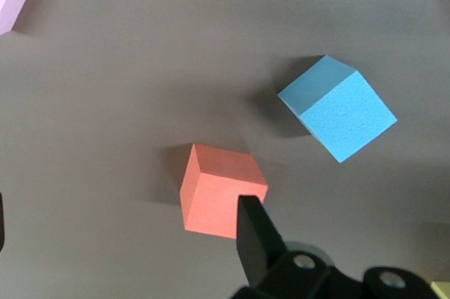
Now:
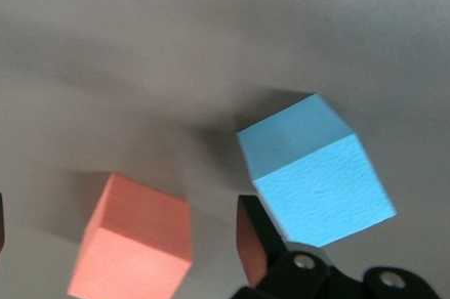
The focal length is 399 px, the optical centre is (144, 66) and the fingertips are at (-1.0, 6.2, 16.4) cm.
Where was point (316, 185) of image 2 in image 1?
[341, 110]
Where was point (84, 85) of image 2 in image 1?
[163, 82]
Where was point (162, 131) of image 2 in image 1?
[223, 104]
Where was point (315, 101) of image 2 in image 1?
[327, 59]
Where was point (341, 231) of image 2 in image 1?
[365, 138]
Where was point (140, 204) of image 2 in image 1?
[220, 157]
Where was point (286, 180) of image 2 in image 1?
[321, 111]
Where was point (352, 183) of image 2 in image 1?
[363, 104]
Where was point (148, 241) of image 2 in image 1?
[234, 176]
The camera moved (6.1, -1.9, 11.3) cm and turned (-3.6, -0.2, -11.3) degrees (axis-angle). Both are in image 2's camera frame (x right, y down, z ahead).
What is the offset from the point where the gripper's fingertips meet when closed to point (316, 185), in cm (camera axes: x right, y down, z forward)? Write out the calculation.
Match in image 1: (341, 110)
Lens distortion: small
Corrected for the turn = (341, 110) rotated by (3.6, 0.2, 11.3) degrees = (331, 123)
Disparity in y = 123 − 185 = -62 px
Pixels from centre = 123 − 66 = 57 px
Depth = (focal length × move down − pixels from centre × move ahead) / disparity = (399 × (-1.9) − 57 × 11.3) / (-62) = (-758.1 − 644.1) / (-62) = -1402.2 / (-62) = 22.6 cm
Right of the camera = (x − centre x) × depth / focal length = (316 − 144) × 22.6 / 399 = 9.7 cm
Down from the camera = (y − centre y) × depth / focal length = (185 − 66) × 22.6 / 399 = 6.7 cm
Offset = (right, down, depth) − fingertips = (9.7, 6.7, 22.6) − (-1.0, 6.2, 16.4) = (10.7, 0.5, 6.2) cm
Between the fingers? no
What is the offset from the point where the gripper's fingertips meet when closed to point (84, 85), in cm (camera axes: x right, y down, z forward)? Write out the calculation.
Match in image 1: (163, 82)
Lens distortion: small
Corrected for the turn = (163, 82) rotated by (3.6, 0.2, 11.3) degrees = (163, 61)
Disparity in x = 163 − 84 = 79 px
Pixels from centre = 163 − 144 = 19 px
Depth = (focal length × move right − pixels from centre × move ahead) / disparity = (399 × 6.1 − 19 × 11.3) / 79 = (2433.9 − 214.7) / 79 = 2219.2 / 79 = 28.1 cm
Right of the camera = (x − centre x) × depth / focal length = (84 − 144) × 28.1 / 399 = -4.2 cm
Down from the camera = (y − centre y) × depth / focal length = (85 − 66) × 28.1 / 399 = 1.3 cm
Offset = (right, down, depth) − fingertips = (-4.2, 1.3, 28.1) − (-1.0, 6.2, 16.4) = (-3.2, -4.9, 11.7) cm
Between the fingers? no
